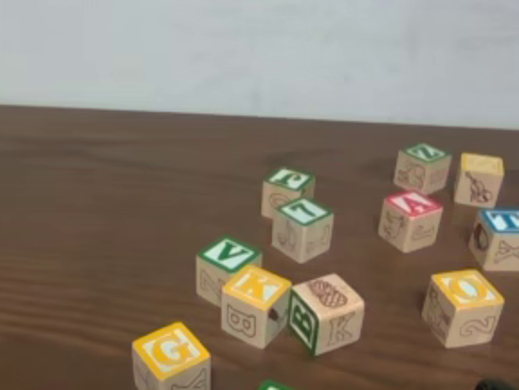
Before I pick it up, is the yellow-faced cube seen at (x=465, y=302) wider than 20 millimetres? True or false?
Answer: True.
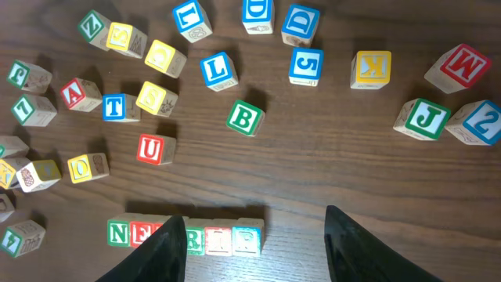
Before I pick it up, is the yellow cube seen at (x=157, y=99) wider than 76 millimetres? True or false?
Answer: False.
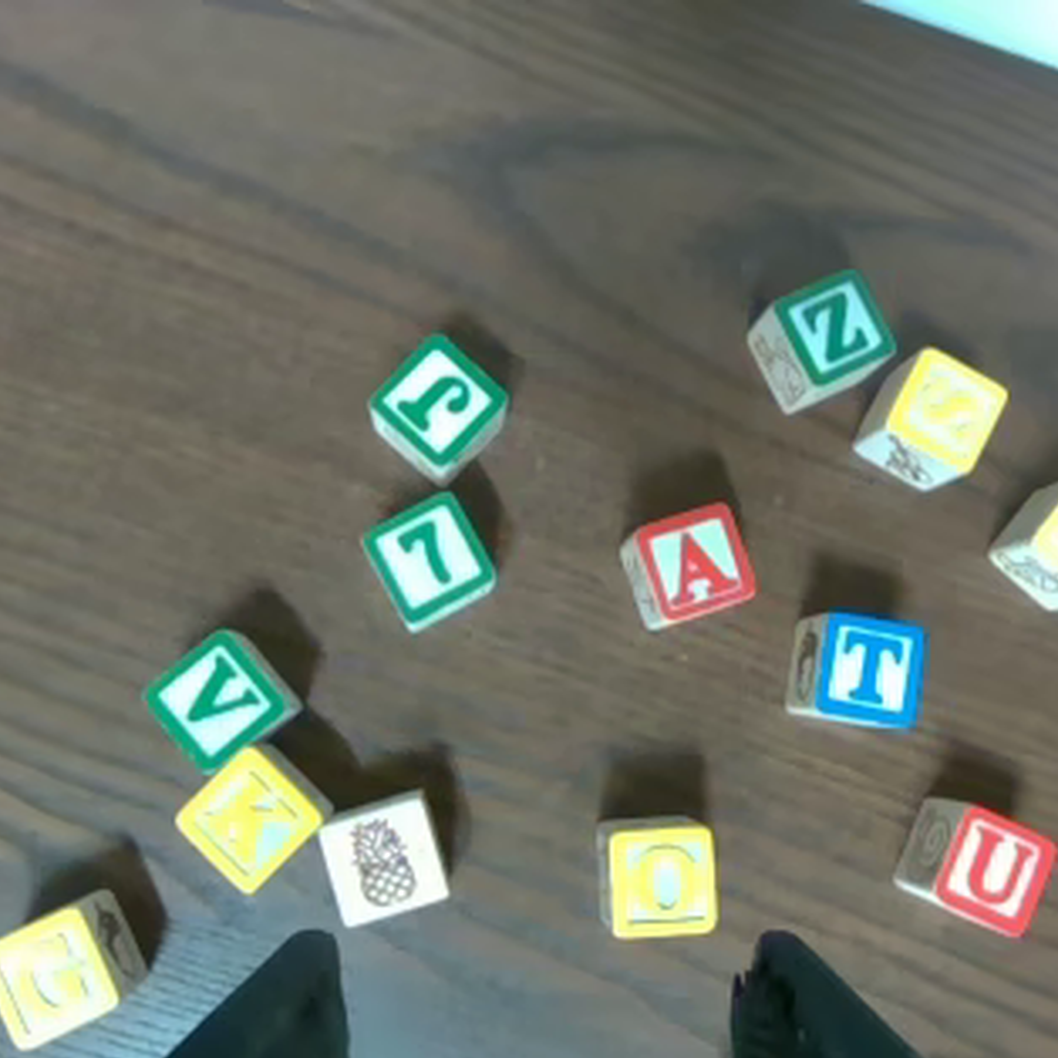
Before I pick it up, is the pineapple-picture cube seen at (x=385, y=881) wider than 13 millimetres? True or false?
Answer: True.
